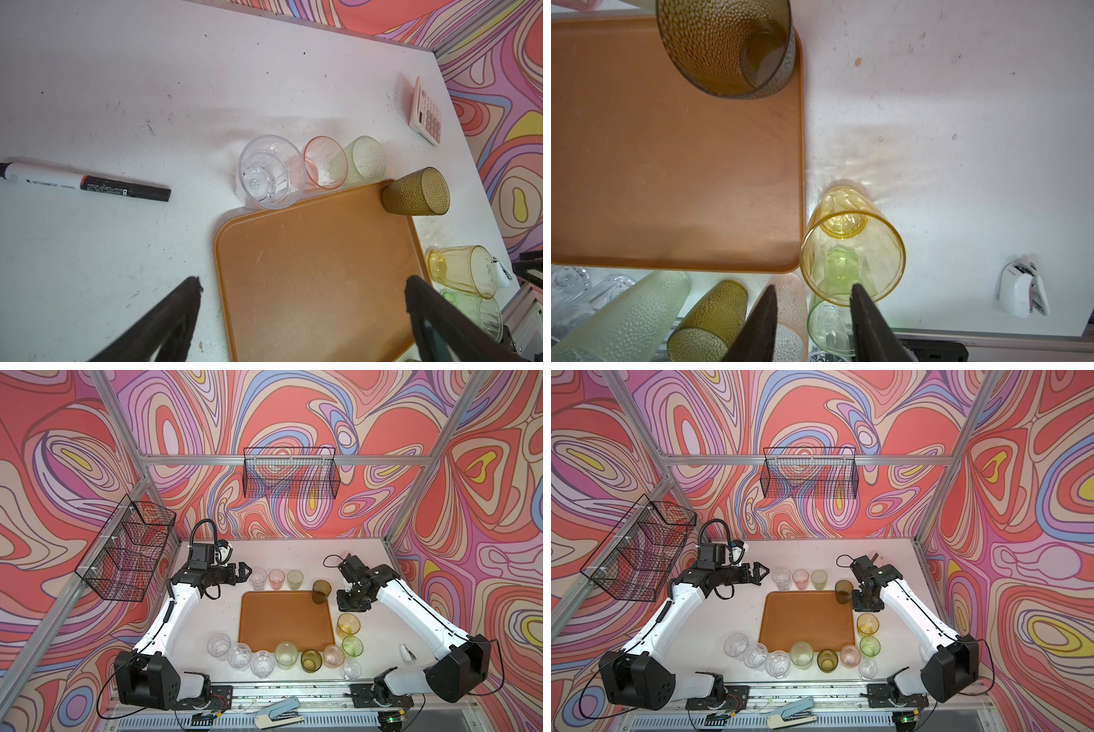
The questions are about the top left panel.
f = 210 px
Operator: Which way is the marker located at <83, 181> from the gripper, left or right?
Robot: left
